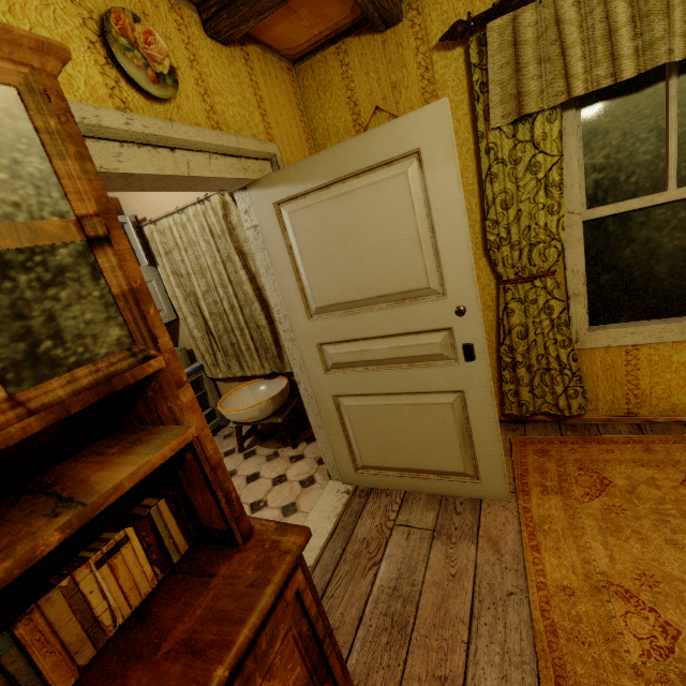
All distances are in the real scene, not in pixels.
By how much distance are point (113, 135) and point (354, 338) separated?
138 cm

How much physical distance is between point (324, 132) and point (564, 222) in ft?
5.63

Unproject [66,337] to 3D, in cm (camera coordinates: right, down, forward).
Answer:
(-53, -1, 66)

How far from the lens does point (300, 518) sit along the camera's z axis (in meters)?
2.36

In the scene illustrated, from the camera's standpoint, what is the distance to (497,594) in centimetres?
158

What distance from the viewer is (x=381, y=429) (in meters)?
2.18

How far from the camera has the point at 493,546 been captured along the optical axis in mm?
1803

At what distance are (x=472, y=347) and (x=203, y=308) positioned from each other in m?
2.67

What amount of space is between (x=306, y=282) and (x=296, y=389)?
1753mm

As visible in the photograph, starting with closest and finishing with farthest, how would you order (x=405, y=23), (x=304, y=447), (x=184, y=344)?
(x=405, y=23) < (x=304, y=447) < (x=184, y=344)

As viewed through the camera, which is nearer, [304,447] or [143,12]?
[143,12]

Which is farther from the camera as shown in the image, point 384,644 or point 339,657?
point 384,644

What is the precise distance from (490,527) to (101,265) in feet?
7.02

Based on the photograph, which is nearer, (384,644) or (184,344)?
(384,644)

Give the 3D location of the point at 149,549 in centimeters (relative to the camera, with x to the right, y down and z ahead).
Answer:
(-52, 56, 93)

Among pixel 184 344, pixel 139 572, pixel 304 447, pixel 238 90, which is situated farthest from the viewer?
pixel 184 344

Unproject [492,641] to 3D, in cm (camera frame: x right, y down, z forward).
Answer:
(62, 123, 142)

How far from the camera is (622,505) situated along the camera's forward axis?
5.93 feet

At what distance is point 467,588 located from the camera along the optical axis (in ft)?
5.37

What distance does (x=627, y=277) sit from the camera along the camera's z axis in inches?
84.7

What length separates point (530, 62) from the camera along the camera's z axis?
176cm

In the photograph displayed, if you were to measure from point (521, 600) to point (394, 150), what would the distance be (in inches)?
82.6

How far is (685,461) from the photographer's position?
1.96 meters
